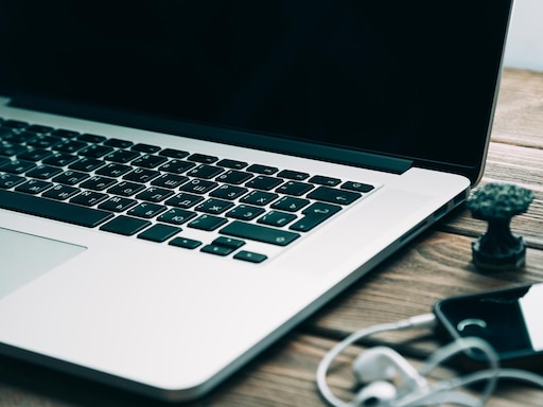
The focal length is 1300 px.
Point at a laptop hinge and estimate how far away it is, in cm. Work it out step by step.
Location: (216, 133)
Edges: (13, 98), (410, 164)
Span in pixels = sqrt((410 - 13)**2 + (164 - 98)**2) = 402 px
True span ~ 20.1 cm
Distance from the camera = focal length * true span / span in pixels = 1300 * 20.1 / 402 = 65.0 cm
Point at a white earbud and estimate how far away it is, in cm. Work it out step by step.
Location: (387, 369)
Edges: (355, 358), (427, 384)
Span in pixels = sqrt((427 - 355)**2 + (384 - 358)**2) = 77 px
True span ~ 2.7 cm
Distance from the camera = focal length * true span / span in pixels = 1300 * 2.7 / 77 = 45.6 cm
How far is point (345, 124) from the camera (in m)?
0.620
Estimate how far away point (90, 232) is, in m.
0.562
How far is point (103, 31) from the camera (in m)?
0.687
